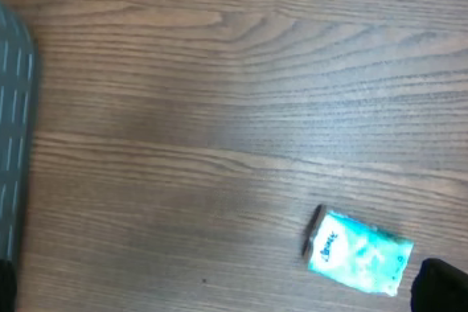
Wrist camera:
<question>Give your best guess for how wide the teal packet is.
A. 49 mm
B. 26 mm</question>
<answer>A</answer>
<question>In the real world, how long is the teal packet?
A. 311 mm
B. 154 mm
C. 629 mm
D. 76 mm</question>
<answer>D</answer>
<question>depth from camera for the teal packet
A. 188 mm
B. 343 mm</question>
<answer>B</answer>
